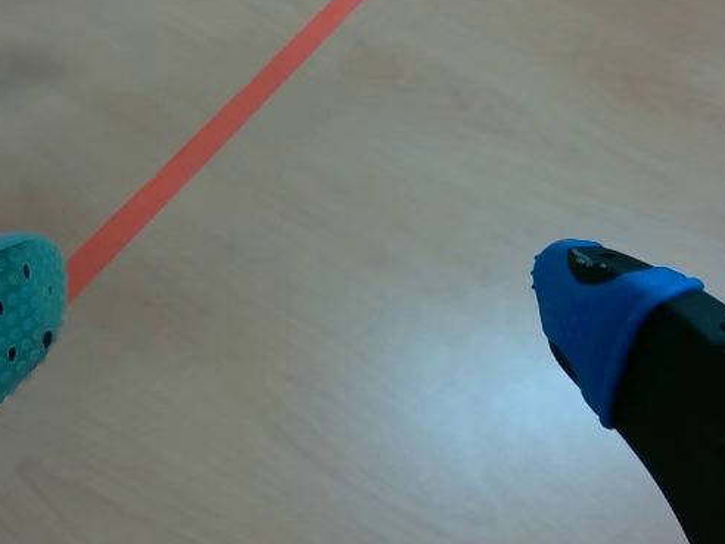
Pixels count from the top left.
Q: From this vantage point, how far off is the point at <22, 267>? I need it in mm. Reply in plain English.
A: In camera coordinates, the point at <22, 267> has a depth of 99 mm.
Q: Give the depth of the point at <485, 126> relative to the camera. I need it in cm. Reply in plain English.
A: Seen from the camera, the point at <485, 126> lies at a depth of 40.8 cm.
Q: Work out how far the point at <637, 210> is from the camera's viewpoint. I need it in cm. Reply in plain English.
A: Along the camera's viewing axis, the point at <637, 210> is 38.5 cm out.
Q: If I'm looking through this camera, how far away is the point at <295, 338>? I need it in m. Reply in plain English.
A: The camera sees the point at <295, 338> at a depth of 0.318 m.
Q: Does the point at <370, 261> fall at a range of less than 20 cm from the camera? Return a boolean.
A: False
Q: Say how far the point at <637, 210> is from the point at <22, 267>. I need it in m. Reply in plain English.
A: Measured in 3D, the distance from the point at <637, 210> to the point at <22, 267> is 0.378 m.
